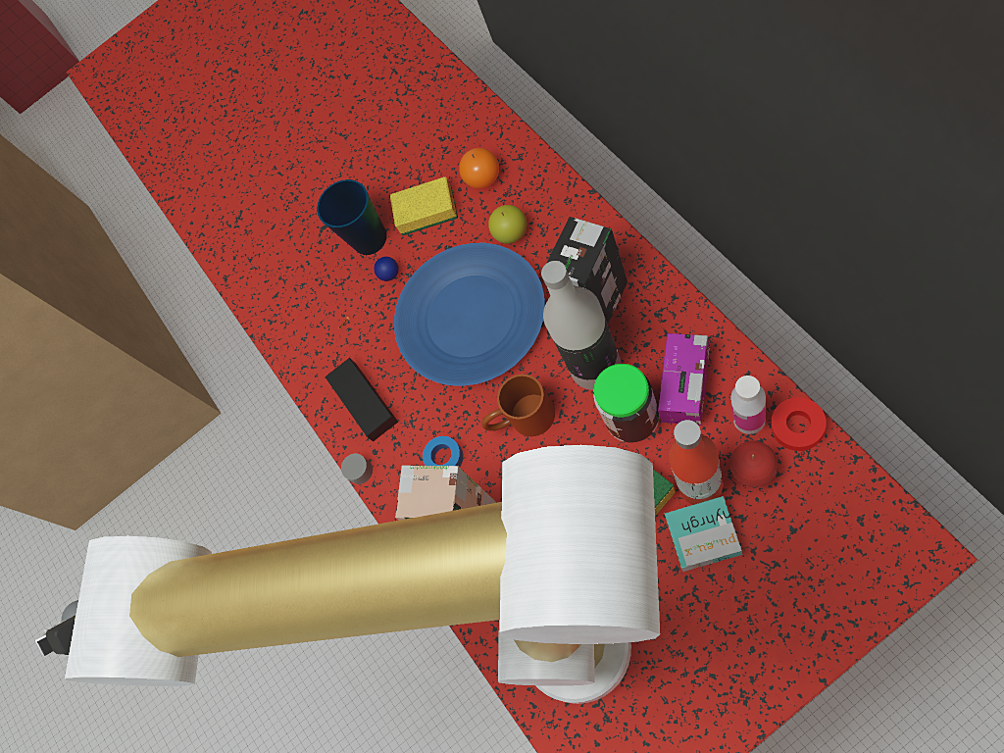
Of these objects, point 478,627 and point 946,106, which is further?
point 478,627

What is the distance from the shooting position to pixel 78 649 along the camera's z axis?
81.2cm

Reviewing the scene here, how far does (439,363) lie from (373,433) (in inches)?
5.81

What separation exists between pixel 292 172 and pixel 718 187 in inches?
33.54

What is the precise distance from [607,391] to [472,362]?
0.890 ft

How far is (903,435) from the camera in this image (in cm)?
196.6

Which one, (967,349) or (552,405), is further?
(967,349)

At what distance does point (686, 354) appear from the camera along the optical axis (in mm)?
1320

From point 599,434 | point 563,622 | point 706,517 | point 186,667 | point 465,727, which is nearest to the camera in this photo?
point 563,622

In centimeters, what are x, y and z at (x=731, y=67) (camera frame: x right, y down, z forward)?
(36.9, -49.7, 153.4)

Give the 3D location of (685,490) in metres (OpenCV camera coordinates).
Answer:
(0.238, 0.148, 1.237)

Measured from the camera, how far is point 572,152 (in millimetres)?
2426

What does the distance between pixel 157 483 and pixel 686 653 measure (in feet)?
5.226

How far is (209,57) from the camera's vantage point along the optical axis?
1847 millimetres

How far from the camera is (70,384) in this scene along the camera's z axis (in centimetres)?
201.6

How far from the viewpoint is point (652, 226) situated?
7.512ft

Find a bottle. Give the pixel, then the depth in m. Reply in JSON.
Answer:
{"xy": [695, 464], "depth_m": 1.147}

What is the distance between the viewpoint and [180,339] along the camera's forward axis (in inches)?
99.40
